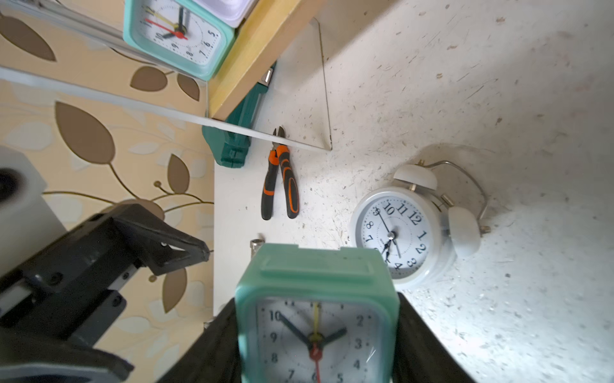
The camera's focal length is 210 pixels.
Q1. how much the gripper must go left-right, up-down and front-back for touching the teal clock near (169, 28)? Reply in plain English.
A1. About 101mm left, 114mm up and 116mm forward.

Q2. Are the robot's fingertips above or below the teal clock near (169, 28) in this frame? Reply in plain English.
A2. The robot's fingertips appear below the teal clock near (169, 28) in the frame.

